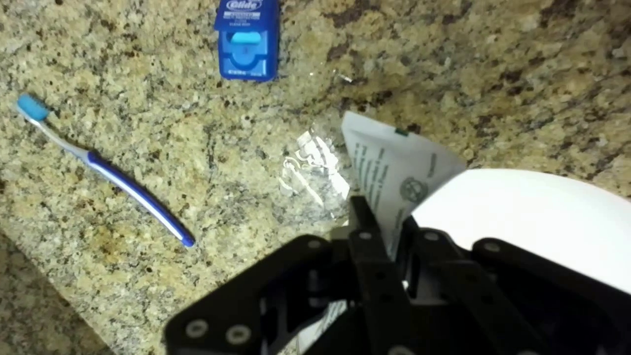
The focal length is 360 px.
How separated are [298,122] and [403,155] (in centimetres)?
13.6

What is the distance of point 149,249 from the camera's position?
12.61 inches

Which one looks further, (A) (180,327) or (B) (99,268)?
(B) (99,268)

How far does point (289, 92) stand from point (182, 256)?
171mm

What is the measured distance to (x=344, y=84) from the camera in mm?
263

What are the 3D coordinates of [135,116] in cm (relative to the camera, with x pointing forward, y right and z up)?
(29.3, -14.6, 5.1)

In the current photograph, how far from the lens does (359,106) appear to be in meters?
0.265

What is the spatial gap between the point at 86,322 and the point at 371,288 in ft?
1.199

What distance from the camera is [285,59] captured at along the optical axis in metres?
0.265

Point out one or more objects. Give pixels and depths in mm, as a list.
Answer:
- toothbrush [123,183]: 301 mm
- small white tube [394,163]: 152 mm

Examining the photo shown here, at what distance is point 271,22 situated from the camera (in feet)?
0.790

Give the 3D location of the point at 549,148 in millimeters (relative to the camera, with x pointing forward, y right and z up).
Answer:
(253, 164, 22)

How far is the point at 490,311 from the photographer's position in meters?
0.083

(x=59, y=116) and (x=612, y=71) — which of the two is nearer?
(x=612, y=71)

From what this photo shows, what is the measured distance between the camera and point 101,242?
326mm

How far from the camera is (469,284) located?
0.309 ft

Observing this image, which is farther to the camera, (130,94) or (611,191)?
(130,94)

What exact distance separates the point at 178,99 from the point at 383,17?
0.166m
